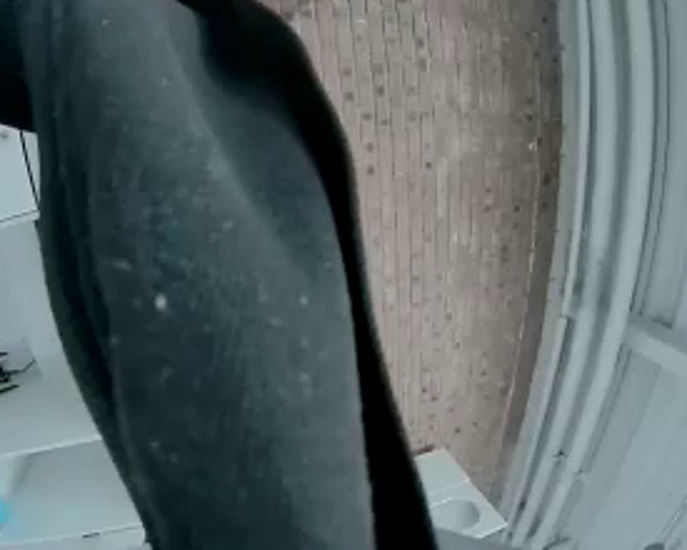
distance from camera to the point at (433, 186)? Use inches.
59.6 inches

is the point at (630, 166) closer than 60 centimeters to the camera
no

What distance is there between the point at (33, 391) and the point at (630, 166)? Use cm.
234.9 centimeters

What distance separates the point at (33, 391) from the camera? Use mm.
926 millimeters

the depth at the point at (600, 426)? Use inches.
74.1 inches

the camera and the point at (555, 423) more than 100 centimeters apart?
yes

